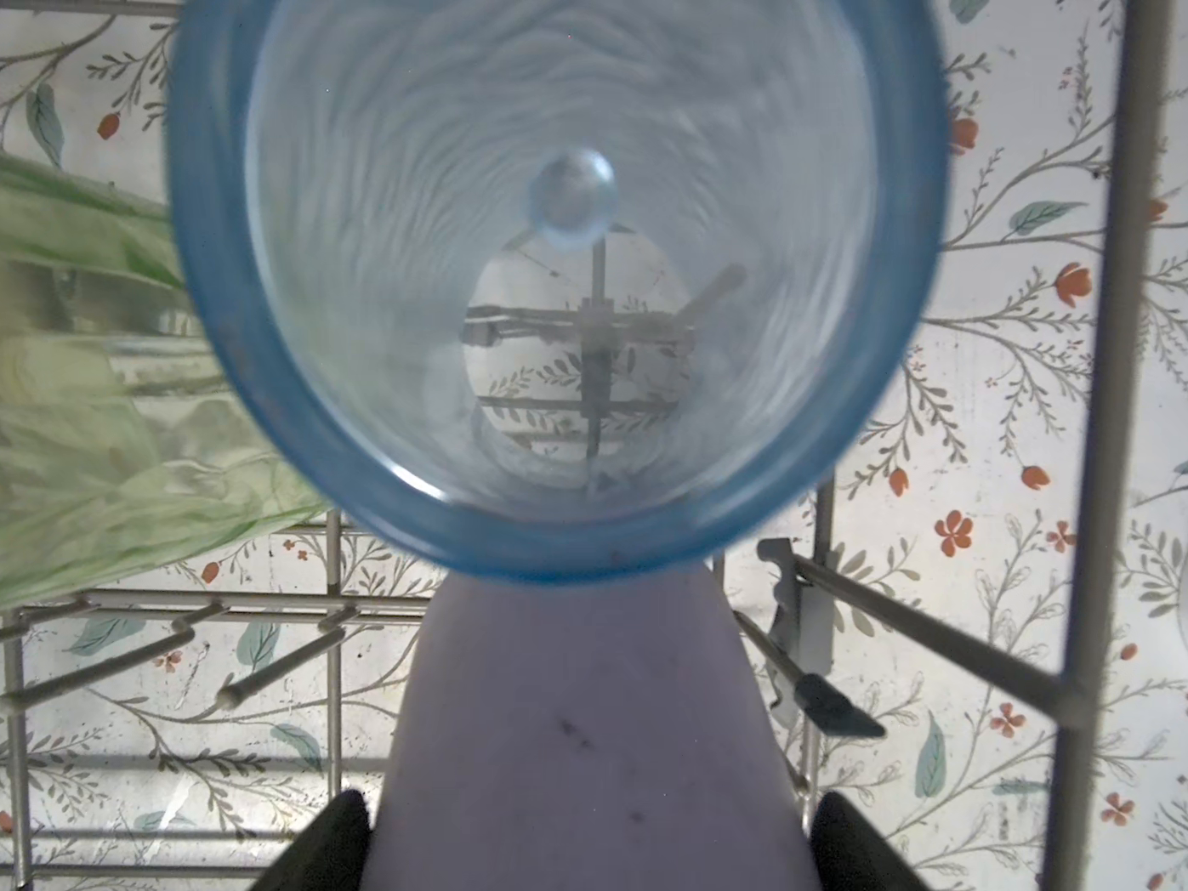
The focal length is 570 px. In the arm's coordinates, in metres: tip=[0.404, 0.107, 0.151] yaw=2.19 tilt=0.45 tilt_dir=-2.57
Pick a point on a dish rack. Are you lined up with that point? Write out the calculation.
Dish rack: pixel (813, 586)
Spot straight below the gripper: (587, 823)
Gap right in the image: about 0.062 m
Gap up in the image: about 0.026 m
Image right, in the arm's axes = (cos(yaw), sin(yaw)) = (cos(2.19), sin(2.19)) = (-0.580, 0.814)
Image up, in the arm's axes = (-sin(yaw), cos(yaw)) = (-0.814, -0.580)
Move = gap right * image right + gap up * image up = 0.062 * (-0.580, 0.814) + 0.026 * (-0.814, -0.580) = (-0.057, 0.035) m
Target = tip + move = (0.404, 0.107) + (-0.057, 0.035) = (0.347, 0.142) m
Distance to move = sqrt((-0.057)^2 + 0.035^2) = 0.067 m
Lined up (within 0.02 m)? 0.067 >= 0.02, so no
